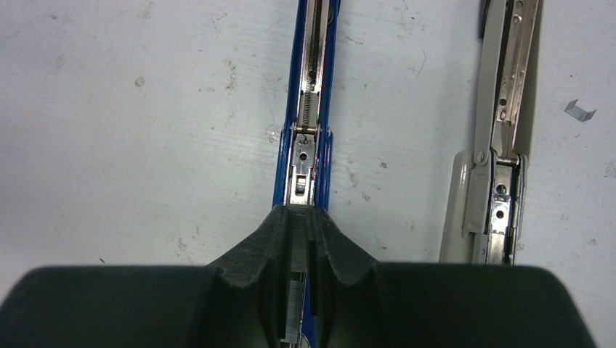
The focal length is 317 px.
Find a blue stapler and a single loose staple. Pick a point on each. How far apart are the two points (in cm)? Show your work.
Blue stapler: at (324, 87), depth ≈ 17.6 cm
Single loose staple: at (579, 110), depth ≈ 19.2 cm
Gap in the image plane ≈ 15.9 cm
Depth gap = 19.2 − 17.6 = 1.6 cm
Total distance = √(gap in the image plane² + depth gap²) = √(15.9² + 1.6²) = 16.0 cm
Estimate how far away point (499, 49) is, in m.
0.171
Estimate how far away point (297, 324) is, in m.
0.161
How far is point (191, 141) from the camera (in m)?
0.201
